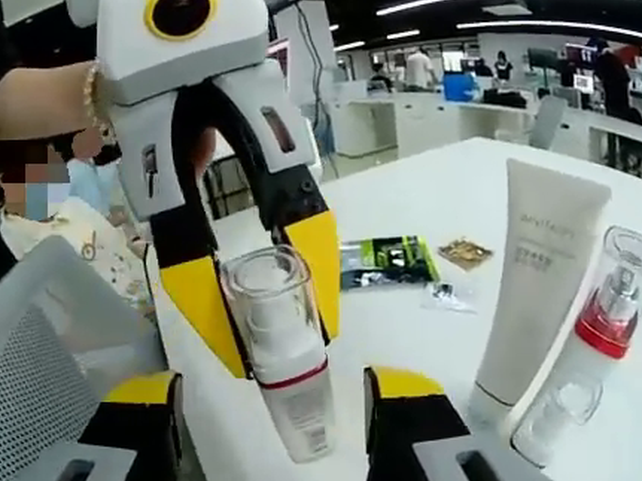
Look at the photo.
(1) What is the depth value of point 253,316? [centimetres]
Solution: The depth is 9.6 cm.
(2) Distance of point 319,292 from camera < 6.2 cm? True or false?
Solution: false
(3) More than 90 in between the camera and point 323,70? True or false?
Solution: true
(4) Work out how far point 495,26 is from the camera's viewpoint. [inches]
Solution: Point 495,26 sits about 151.5 in away.
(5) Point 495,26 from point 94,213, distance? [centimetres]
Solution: The distance is about 603.6 cm.
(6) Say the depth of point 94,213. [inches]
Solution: 28.6 in.
